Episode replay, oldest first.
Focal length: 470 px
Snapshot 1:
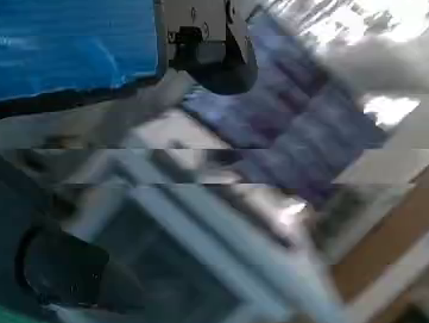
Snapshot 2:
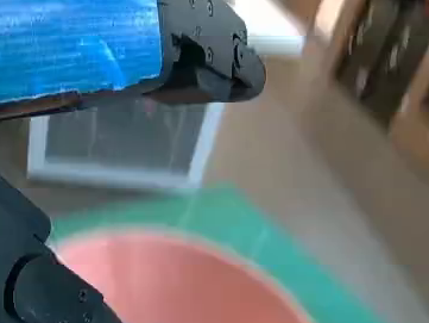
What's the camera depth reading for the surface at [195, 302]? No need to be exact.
The range from the camera to the surface at [195, 302] is 332 mm.
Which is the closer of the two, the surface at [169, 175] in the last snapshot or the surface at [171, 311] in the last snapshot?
From the camera's viewpoint, the closer of the surface at [169, 175] in the last snapshot and the surface at [171, 311] in the last snapshot is the surface at [171, 311] in the last snapshot.
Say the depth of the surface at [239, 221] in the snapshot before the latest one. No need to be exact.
The surface at [239, 221] in the snapshot before the latest one appears at a camera distance of 1135 mm.
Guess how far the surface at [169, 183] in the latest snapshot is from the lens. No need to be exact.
From the lens, the surface at [169, 183] in the latest snapshot is about 1588 mm away.
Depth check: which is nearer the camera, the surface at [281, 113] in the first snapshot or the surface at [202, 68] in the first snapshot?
The nearer to the camera, of the surface at [281, 113] in the first snapshot and the surface at [202, 68] in the first snapshot, is the surface at [202, 68] in the first snapshot.
